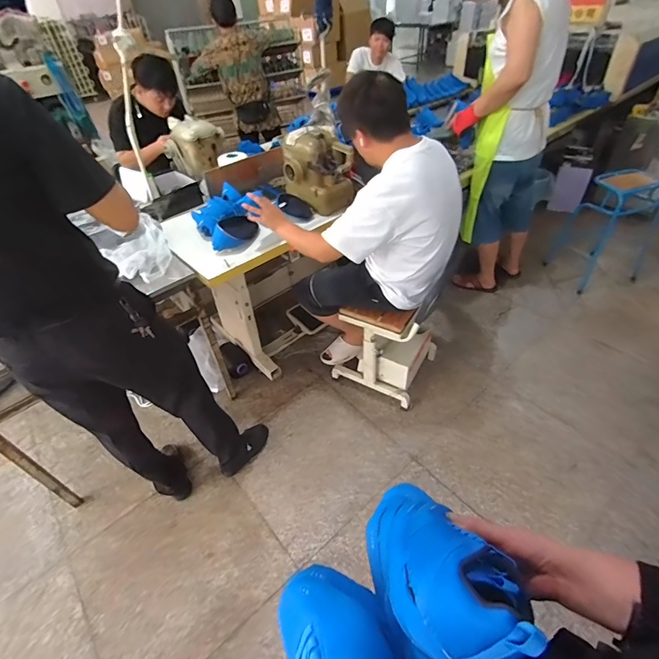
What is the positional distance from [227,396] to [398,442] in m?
0.827

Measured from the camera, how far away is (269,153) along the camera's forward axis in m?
1.880

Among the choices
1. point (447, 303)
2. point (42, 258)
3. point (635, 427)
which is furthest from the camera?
point (447, 303)

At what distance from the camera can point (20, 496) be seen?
1509 mm

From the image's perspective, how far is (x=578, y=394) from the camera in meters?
1.685

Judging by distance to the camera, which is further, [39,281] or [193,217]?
[193,217]

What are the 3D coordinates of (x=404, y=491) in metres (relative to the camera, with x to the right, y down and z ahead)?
(0.109, 0.234, 0.541)

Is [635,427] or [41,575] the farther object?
[635,427]

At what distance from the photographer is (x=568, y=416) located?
64.01 inches

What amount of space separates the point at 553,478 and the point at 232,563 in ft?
4.111

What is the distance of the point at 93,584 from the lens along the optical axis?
1.280 metres

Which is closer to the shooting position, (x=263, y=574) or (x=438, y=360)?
(x=263, y=574)

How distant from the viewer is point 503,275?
2412 mm

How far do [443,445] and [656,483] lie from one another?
77.4 centimetres

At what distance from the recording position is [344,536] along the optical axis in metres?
1.352

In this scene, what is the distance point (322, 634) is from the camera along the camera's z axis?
356 millimetres

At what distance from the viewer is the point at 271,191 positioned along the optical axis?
1817mm

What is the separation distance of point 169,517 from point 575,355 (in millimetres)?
1961

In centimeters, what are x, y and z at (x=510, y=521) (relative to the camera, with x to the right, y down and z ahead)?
(66.0, 70.3, 136.5)

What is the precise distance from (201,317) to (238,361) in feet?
1.613

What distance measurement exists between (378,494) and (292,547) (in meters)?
0.374

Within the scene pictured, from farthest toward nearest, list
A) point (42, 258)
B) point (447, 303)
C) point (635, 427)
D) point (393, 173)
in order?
point (447, 303), point (635, 427), point (393, 173), point (42, 258)

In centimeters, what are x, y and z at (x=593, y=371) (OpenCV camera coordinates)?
(124.4, 19.6, 176.0)
